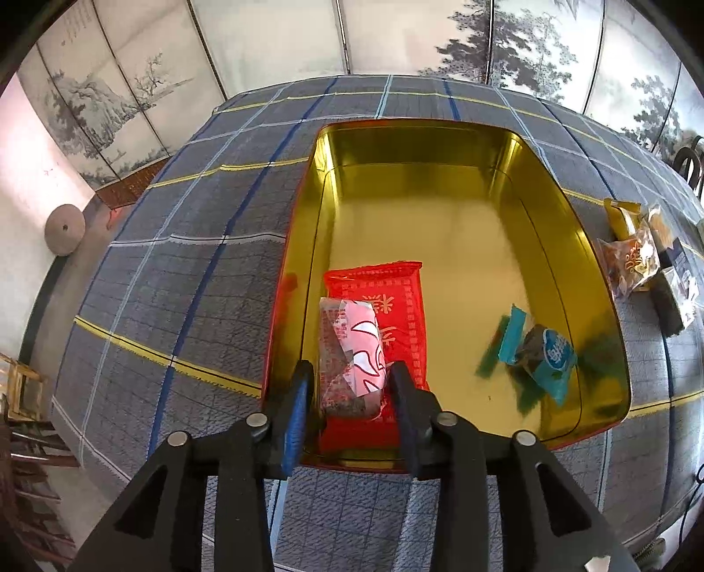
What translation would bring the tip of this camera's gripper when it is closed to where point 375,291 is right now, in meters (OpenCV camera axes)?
(0.014, -0.039, 0.023)

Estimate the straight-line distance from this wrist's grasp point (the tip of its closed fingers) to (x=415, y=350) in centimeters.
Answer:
3.4

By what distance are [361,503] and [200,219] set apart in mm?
267

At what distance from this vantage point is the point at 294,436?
0.248 ft

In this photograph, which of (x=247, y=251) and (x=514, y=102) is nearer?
(x=247, y=251)

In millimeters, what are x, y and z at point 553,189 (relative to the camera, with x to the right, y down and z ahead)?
(142, -77, 139)

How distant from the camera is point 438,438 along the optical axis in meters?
0.071

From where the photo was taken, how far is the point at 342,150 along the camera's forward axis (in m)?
0.212

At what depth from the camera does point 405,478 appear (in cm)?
11.6

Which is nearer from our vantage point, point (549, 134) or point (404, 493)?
point (404, 493)

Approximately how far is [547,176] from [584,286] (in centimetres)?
8.4

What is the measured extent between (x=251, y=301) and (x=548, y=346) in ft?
0.600

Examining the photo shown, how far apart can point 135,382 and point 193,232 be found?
0.146m

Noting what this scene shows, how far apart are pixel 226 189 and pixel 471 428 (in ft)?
0.947

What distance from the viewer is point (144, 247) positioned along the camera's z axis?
228 mm

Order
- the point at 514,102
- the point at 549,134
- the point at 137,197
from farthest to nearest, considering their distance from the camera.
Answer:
the point at 137,197 > the point at 514,102 > the point at 549,134

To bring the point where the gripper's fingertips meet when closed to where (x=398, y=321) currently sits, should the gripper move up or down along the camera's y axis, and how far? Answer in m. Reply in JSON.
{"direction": "up", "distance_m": 0.023}

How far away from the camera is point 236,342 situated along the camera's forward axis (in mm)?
163

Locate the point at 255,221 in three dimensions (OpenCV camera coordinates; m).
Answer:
(-0.081, -0.066, 0.214)

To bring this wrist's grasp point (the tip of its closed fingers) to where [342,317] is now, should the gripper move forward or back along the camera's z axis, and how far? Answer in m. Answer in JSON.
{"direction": "back", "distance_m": 0.019}

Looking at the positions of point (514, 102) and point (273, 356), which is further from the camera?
point (514, 102)

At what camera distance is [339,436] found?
4.72 inches

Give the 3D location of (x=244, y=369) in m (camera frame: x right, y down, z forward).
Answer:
(-0.065, 0.043, 0.154)

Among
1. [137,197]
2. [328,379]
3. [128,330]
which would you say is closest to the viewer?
[328,379]

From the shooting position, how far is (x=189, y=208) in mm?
243

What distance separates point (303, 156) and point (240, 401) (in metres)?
0.240

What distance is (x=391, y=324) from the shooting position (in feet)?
0.468
